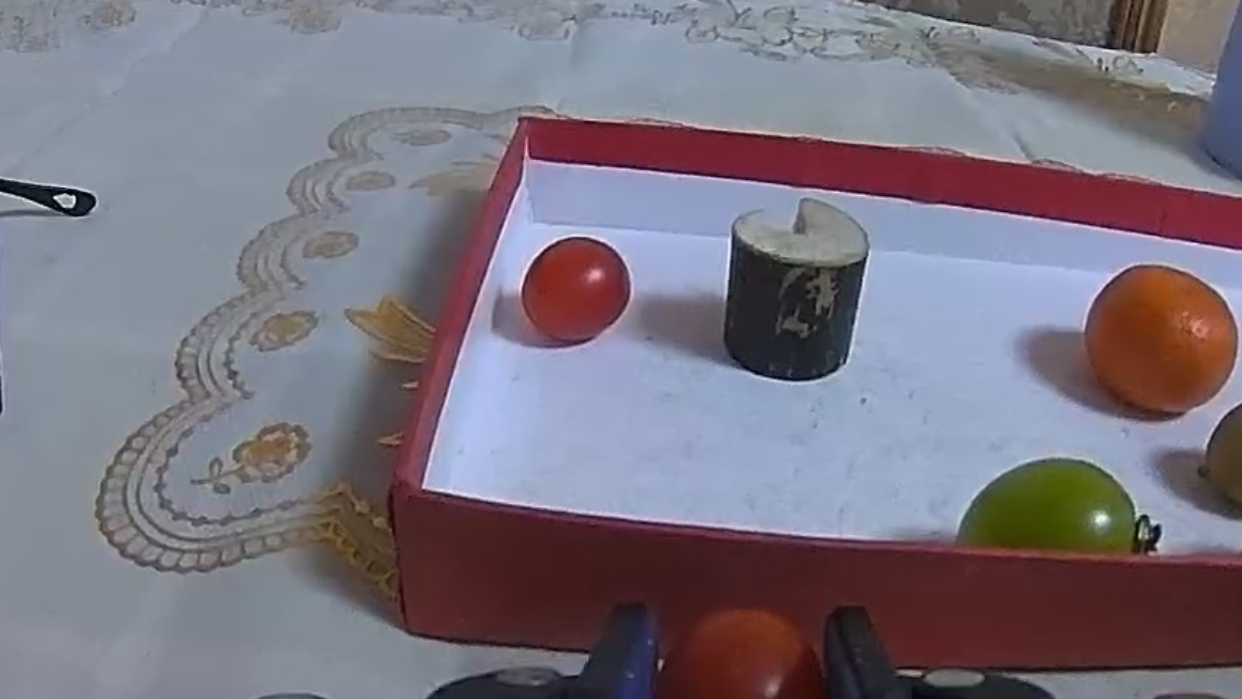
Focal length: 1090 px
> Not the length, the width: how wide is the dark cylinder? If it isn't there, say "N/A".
3 centimetres.
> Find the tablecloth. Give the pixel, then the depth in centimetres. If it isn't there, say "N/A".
(196, 146), 36 centimetres
